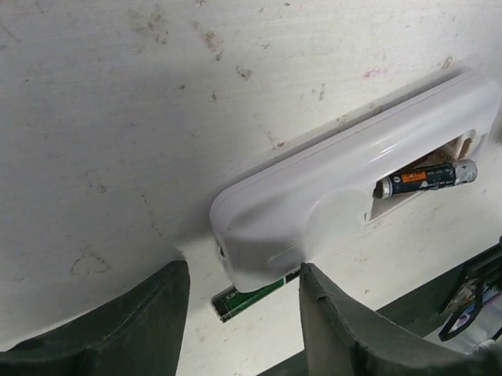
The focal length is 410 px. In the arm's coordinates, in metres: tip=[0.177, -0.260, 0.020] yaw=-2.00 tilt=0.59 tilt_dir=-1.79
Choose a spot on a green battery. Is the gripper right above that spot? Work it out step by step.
Green battery: at (232, 301)
Spot straight below the gripper: (242, 268)
Error right in the image ≈ -0.001 m
Error up in the image ≈ -0.030 m
Image right, in the arm's axes = (cos(yaw), sin(yaw)) = (cos(-2.00), sin(-2.00)) = (-0.416, -0.909)
Image up, in the arm's axes = (-sin(yaw), cos(yaw)) = (0.909, -0.416)
Move = error right × image right + error up × image up = -0.001 × (-0.416, -0.909) + (-0.030) × (0.909, -0.416) = (-0.027, 0.013) m
New position = tip + move = (0.177, -0.260) + (-0.027, 0.013) = (0.150, -0.247) m
Distance to move = √((-0.027)² + 0.013²) = 0.030 m
Lined up (within 0.02 m)? 0.030 ≥ 0.02, so no
